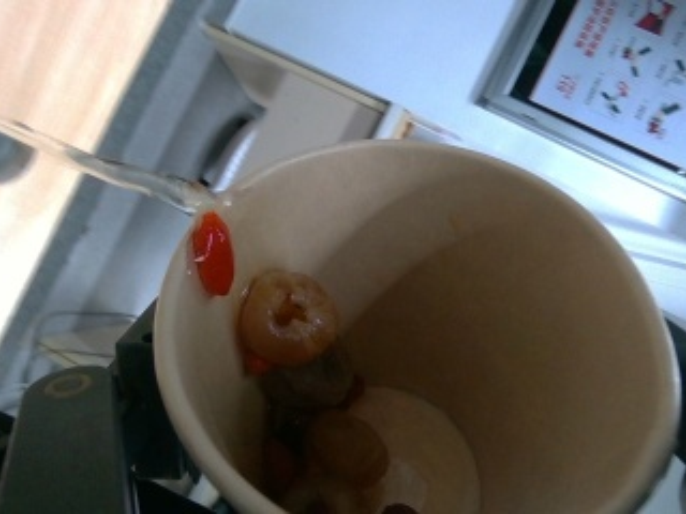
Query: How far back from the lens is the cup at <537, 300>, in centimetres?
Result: about 9.5 cm
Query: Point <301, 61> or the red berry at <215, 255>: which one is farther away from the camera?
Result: point <301, 61>
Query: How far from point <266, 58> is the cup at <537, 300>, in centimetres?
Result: about 158.1 cm
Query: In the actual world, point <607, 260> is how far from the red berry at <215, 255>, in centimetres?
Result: about 6.8 cm
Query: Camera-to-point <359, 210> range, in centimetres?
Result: about 10.7 cm
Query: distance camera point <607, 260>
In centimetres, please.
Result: about 8.0 cm
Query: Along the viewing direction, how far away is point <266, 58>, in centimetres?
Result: about 150.6 cm
